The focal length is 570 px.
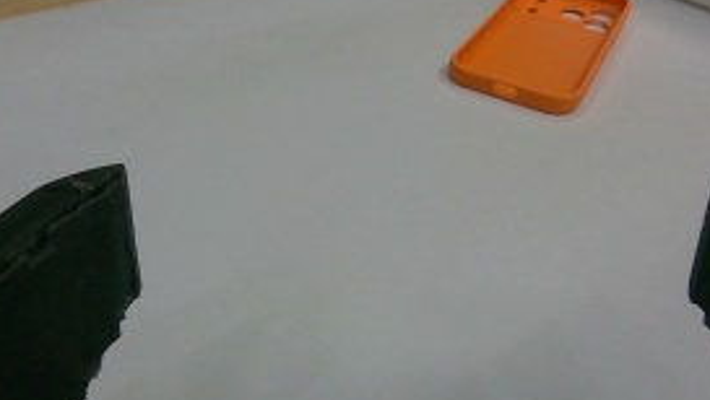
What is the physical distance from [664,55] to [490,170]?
173 mm

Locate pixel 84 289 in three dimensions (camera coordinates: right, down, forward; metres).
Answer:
(-0.035, 0.012, 0.075)

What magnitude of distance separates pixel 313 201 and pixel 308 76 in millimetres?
104

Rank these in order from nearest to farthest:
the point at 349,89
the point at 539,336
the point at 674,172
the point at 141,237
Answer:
the point at 539,336, the point at 141,237, the point at 674,172, the point at 349,89

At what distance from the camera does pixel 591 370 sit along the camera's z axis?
0.613 ft

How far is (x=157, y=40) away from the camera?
1.143ft

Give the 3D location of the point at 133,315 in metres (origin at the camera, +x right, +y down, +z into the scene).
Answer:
(-0.077, 0.040, 0.199)

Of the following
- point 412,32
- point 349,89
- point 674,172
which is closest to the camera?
point 674,172

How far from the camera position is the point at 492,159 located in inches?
10.47

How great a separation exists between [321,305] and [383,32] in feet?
0.71

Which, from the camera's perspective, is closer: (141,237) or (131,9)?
(141,237)

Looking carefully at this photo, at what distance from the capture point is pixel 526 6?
38.7 cm

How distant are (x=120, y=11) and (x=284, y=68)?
14.1cm

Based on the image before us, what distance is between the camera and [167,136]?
0.28 meters

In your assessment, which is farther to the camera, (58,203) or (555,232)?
(555,232)

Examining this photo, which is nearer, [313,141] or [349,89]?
[313,141]

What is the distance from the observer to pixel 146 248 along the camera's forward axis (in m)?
0.22

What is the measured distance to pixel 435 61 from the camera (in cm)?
33.4

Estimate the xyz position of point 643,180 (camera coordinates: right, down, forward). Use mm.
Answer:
(133, -9, 257)

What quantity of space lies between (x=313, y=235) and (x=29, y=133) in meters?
0.16

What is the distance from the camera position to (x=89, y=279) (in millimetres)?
75

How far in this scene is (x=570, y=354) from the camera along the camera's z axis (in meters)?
0.19

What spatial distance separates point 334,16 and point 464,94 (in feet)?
0.40
